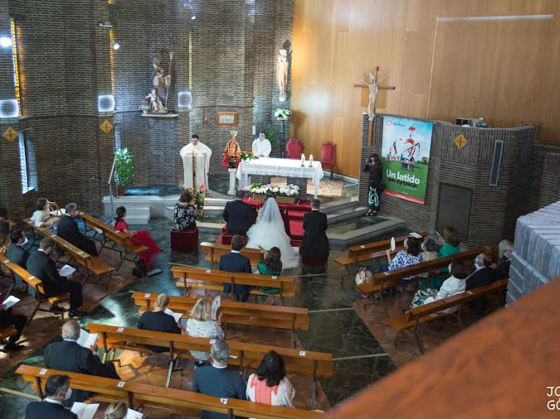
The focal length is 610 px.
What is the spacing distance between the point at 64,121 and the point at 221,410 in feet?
39.9

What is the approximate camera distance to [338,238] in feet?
48.0

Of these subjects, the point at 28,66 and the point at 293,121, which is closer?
the point at 28,66

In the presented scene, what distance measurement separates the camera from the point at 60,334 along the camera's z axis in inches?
376

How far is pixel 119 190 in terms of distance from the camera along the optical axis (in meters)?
17.2

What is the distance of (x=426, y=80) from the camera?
17.4 metres

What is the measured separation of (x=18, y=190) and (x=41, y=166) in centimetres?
126

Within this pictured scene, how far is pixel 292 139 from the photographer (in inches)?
851

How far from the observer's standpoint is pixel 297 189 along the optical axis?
1577cm

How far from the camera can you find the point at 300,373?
7701 mm

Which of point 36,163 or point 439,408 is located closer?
point 439,408

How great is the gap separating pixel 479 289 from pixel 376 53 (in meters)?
11.2

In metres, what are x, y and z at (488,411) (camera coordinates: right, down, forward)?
(0.15, 0.14, 0.44)

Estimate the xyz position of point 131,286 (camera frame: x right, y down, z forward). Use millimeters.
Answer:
(-2869, 1482, 11684)

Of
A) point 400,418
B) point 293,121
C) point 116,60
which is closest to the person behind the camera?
point 400,418

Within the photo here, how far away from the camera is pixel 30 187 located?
52.1 feet

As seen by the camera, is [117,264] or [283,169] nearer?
[117,264]

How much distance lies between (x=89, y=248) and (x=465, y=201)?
8476mm

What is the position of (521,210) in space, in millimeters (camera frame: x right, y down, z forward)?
(5673, 29, 14534)

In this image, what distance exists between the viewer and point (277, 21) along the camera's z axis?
70.1 feet

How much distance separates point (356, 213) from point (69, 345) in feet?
35.9

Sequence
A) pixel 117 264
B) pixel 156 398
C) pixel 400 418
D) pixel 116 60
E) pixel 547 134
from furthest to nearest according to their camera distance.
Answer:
pixel 116 60, pixel 547 134, pixel 117 264, pixel 156 398, pixel 400 418

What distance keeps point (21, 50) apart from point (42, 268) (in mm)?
7970
